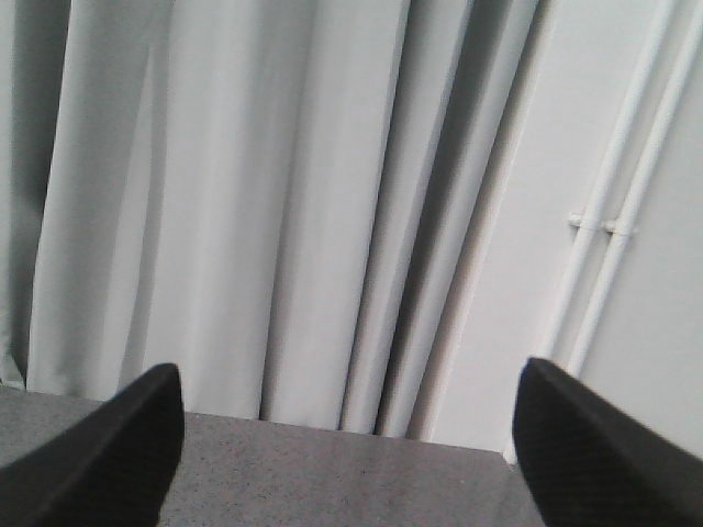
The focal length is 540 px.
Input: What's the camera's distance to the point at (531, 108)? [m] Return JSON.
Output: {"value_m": 0.658}
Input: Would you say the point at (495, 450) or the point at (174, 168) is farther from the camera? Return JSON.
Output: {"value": "point at (495, 450)"}
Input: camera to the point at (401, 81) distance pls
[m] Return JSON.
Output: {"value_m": 0.642}
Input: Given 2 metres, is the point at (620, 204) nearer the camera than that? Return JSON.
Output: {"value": true}
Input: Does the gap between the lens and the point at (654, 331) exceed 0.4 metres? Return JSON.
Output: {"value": true}
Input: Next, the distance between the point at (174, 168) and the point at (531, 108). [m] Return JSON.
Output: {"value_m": 0.440}
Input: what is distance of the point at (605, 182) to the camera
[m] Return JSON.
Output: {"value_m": 0.670}
